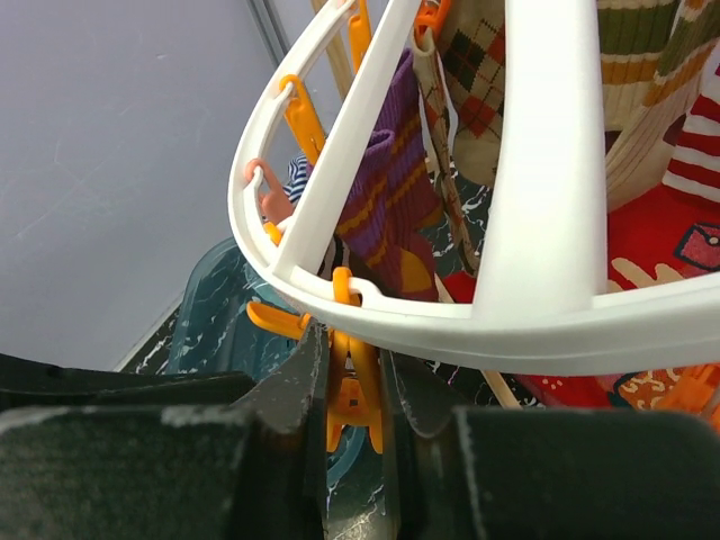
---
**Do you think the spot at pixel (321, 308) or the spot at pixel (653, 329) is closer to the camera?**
Looks like the spot at pixel (653, 329).

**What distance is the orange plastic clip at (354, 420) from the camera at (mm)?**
Looks like 125mm.

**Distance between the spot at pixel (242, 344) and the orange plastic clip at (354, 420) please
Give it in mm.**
Around 536mm.

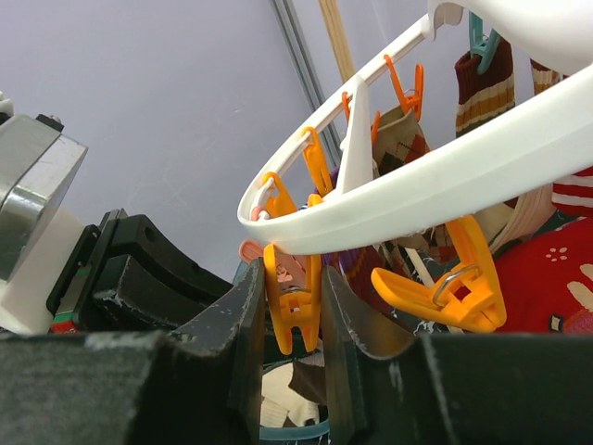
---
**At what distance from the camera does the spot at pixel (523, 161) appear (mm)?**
The depth is 86mm.

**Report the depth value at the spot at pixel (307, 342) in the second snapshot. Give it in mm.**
Estimated at 161mm.

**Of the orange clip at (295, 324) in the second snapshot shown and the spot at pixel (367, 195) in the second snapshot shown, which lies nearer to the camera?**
Should be the spot at pixel (367, 195) in the second snapshot shown.

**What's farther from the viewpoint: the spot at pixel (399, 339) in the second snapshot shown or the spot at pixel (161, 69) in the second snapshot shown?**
The spot at pixel (161, 69) in the second snapshot shown sits farther back.

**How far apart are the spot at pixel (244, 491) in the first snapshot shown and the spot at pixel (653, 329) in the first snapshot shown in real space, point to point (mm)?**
70mm or so.

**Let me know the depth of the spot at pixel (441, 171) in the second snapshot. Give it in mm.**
96mm.

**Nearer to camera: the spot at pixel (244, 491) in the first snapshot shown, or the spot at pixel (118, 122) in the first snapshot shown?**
I'd say the spot at pixel (244, 491) in the first snapshot shown.

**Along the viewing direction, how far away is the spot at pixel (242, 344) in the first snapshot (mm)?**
That's 630mm.

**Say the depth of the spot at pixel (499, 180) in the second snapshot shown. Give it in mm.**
I'd estimate 91mm.

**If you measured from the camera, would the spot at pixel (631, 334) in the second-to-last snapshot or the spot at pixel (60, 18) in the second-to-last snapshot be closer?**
The spot at pixel (631, 334) in the second-to-last snapshot is in front.

